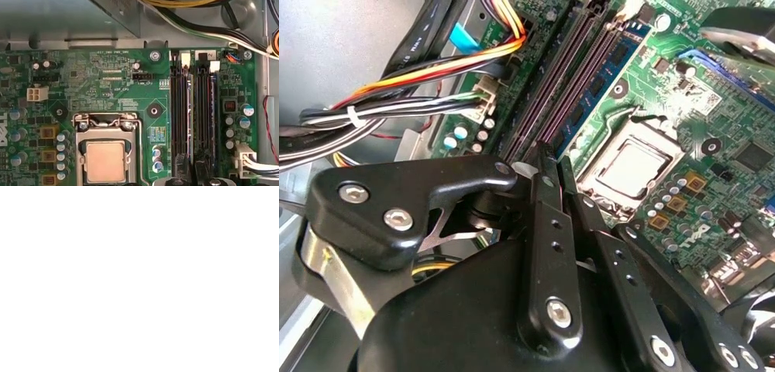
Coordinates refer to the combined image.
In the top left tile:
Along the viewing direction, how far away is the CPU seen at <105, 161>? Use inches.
7.7 inches
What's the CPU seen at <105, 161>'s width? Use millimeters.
31 millimeters
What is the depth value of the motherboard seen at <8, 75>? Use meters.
0.201 meters
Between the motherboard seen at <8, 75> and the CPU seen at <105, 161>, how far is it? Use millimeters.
103 millimeters
